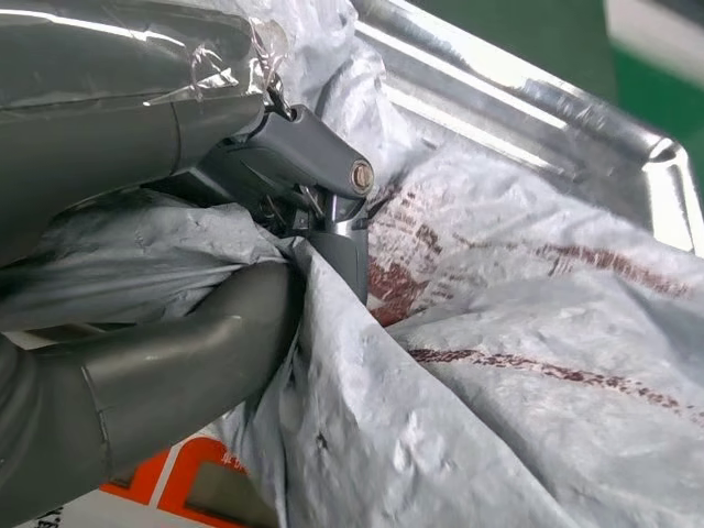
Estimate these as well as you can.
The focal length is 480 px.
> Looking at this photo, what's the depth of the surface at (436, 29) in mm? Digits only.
280
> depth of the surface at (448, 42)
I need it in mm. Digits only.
282
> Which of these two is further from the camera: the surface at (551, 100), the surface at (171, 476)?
surface at (551, 100)
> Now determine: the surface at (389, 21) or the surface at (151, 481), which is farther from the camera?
surface at (389, 21)
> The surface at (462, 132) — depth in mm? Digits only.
253
